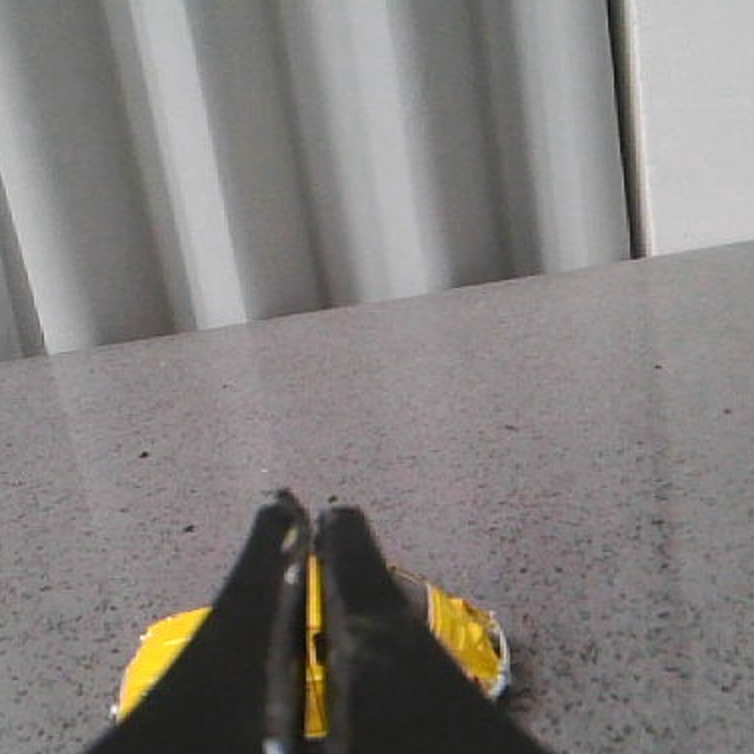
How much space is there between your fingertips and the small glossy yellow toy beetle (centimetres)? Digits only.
16
